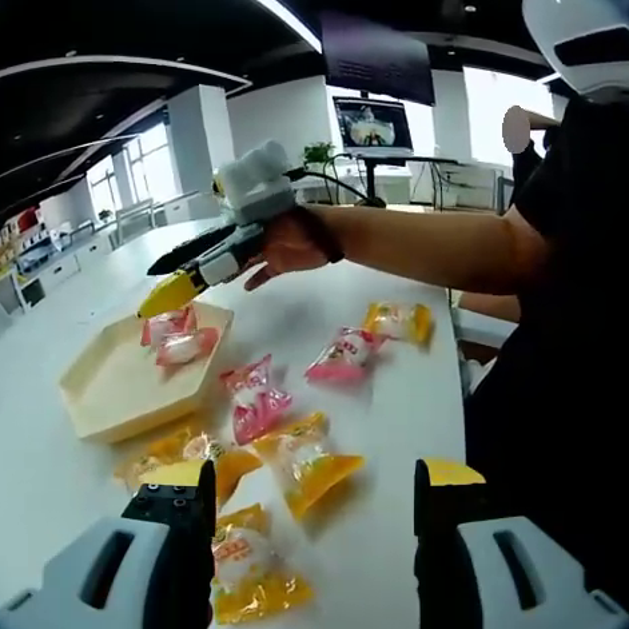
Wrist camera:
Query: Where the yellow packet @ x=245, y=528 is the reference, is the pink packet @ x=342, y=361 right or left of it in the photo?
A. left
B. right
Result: B
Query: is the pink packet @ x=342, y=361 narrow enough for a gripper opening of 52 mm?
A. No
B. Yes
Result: B
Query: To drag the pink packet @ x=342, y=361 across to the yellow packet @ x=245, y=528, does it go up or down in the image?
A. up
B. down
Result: B
